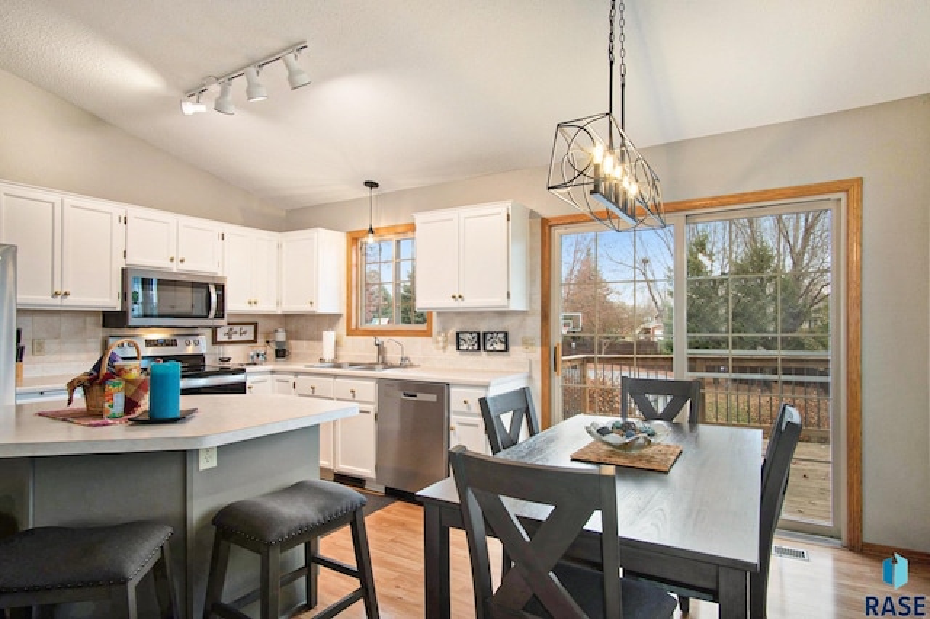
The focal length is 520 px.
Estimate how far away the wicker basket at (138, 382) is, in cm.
197.1
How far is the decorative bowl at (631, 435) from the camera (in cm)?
206.6
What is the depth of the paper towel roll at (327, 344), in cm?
484.8
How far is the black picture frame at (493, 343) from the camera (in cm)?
408.6
